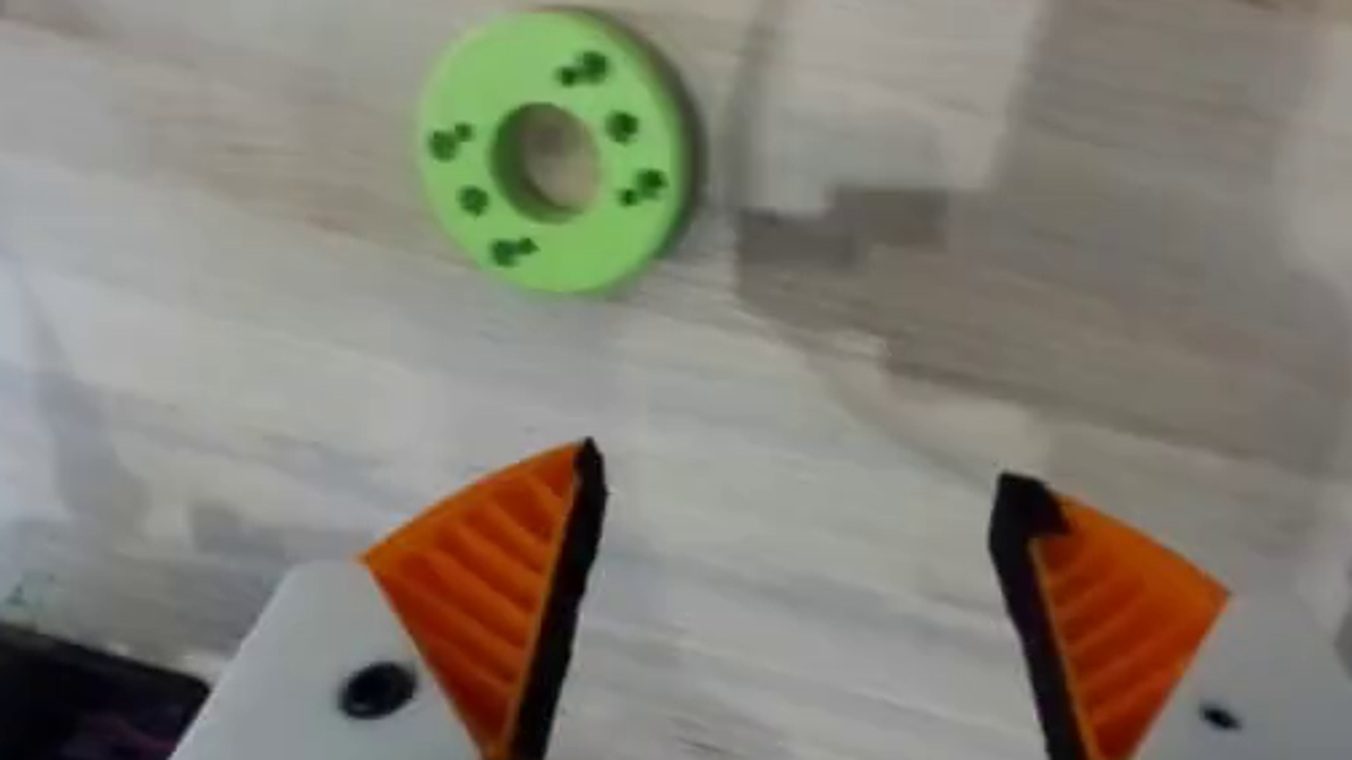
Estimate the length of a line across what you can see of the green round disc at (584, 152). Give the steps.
Physical span ~ 8.9 cm
Opposite edges: (418, 152), (692, 152)
Span in pixels = 692 - 418 = 274 px
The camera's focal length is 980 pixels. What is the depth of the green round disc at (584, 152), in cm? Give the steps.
Depth = focal length * physical span / span in pixels = 980 * 8.9 / 274 = 31.8 cm
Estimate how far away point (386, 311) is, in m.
0.366
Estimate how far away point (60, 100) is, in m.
0.349
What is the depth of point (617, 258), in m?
0.320
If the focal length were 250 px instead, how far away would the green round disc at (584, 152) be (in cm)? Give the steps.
Depth = focal length * physical span / span in pixels = 250 * 8.9 / 274 = 8.1 cm
